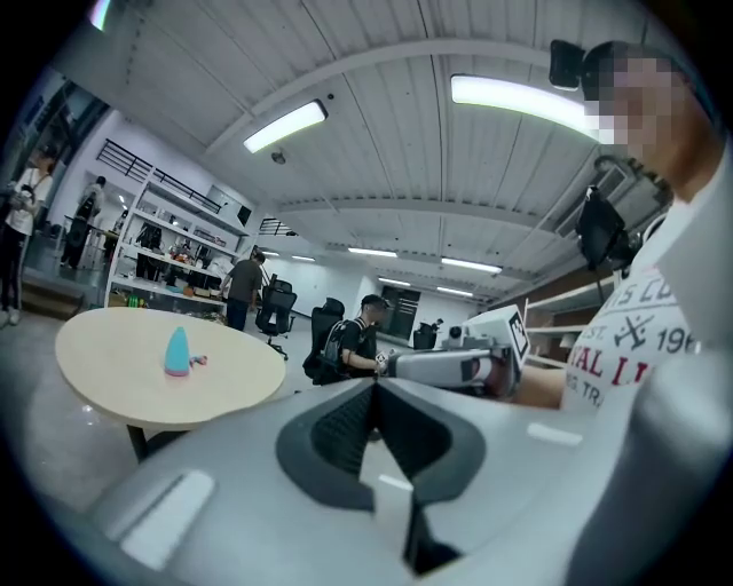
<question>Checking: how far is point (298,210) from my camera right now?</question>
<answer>323.8 cm</answer>
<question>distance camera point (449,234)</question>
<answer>311.0 cm</answer>
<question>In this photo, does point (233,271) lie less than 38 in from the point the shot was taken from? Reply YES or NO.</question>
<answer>NO</answer>
